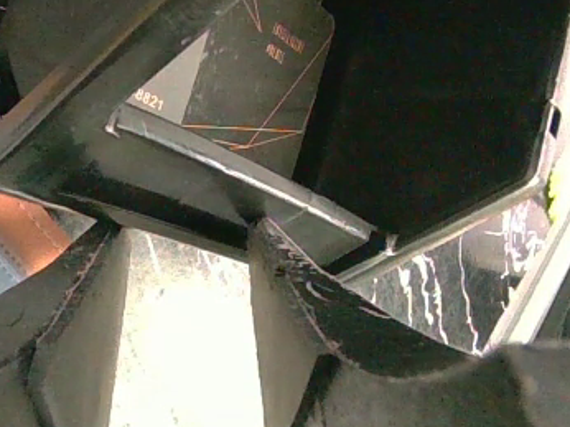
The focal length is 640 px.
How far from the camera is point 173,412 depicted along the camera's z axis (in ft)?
0.630

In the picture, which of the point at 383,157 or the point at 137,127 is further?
the point at 383,157

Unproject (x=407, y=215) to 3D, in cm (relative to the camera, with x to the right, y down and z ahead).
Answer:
(3.0, 0.0, 16.4)

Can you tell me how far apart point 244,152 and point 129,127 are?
0.071 metres

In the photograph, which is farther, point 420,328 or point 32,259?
point 420,328

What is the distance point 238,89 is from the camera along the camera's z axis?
0.552 feet

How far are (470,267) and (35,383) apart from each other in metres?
0.307

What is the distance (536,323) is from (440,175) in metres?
0.317

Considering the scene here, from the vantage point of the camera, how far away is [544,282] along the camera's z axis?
1.473ft

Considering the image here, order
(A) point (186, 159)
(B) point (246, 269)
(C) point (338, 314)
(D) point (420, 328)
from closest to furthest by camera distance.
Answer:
(C) point (338, 314) < (A) point (186, 159) < (B) point (246, 269) < (D) point (420, 328)

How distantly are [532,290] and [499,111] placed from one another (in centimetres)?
29.8

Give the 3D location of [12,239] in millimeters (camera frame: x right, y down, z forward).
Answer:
(-61, 6, 139)

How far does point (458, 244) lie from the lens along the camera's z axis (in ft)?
1.094

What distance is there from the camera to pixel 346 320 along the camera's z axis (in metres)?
0.091

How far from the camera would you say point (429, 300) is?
1.037 feet

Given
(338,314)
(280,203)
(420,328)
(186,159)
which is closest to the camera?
(338,314)

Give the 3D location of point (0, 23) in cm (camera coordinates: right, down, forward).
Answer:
(-6.1, -4.0, 12.8)

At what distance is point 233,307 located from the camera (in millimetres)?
205

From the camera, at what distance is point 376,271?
16.5 cm

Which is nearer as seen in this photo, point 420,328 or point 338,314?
point 338,314

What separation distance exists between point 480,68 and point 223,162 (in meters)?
0.079

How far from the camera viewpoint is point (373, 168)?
0.176 meters

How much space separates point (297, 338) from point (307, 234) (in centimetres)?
6.6
